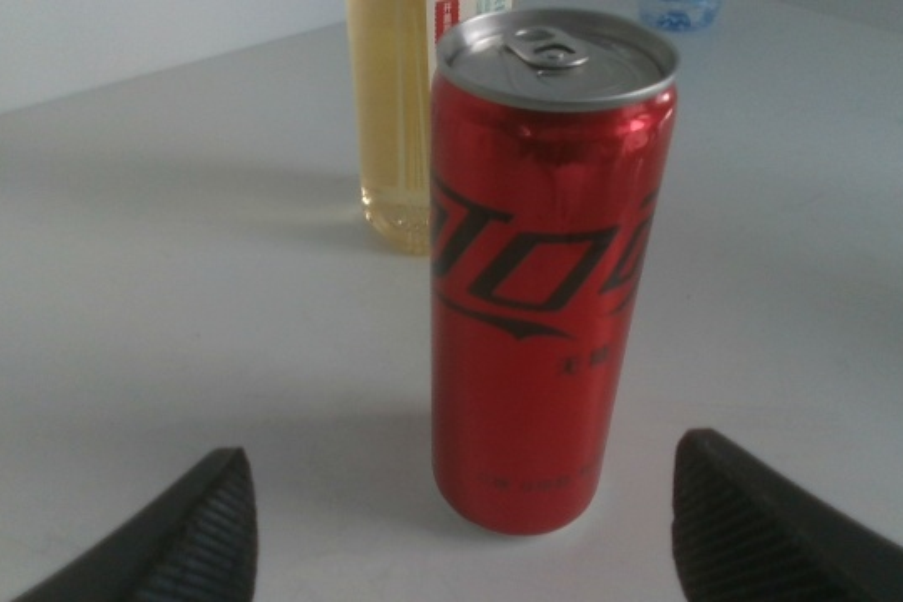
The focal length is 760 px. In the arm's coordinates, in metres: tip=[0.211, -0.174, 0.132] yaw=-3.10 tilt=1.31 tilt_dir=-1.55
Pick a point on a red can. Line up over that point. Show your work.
Red can: pixel (552, 270)
Spot straight below the gripper: below the picture
Offset right in the picture ≈ 0.022 m
Offset up in the picture ≈ 0.062 m
Picture right, in the arm's axes = (cos(yaw), sin(yaw)) = (cos(-3.10), sin(-3.10)) = (-0.999, -0.042)
Picture up, in the arm's axes = (-sin(yaw), cos(yaw)) = (0.042, -0.999)
Move = offset right · picture right + offset up · picture up = 0.022 · (-0.999, -0.042) + 0.062 · (0.042, -0.999) = (-0.019, -0.063) m
Goal = tip + move = (0.211, -0.174) + (-0.019, -0.063) = (0.192, -0.237) m
Distance to move = √((-0.019)² + (-0.063)²) = 0.066 m
Lined up before moving (within 0.02 m)? 0.066 ≥ 0.02, so no
